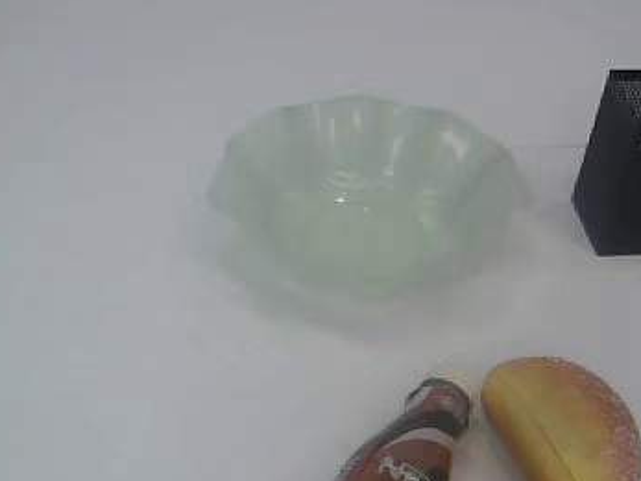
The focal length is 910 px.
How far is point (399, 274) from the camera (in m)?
0.632
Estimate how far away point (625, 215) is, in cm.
63.7
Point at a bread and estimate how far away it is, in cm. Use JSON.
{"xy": [566, 426], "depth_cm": 46.8}
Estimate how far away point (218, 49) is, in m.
0.868
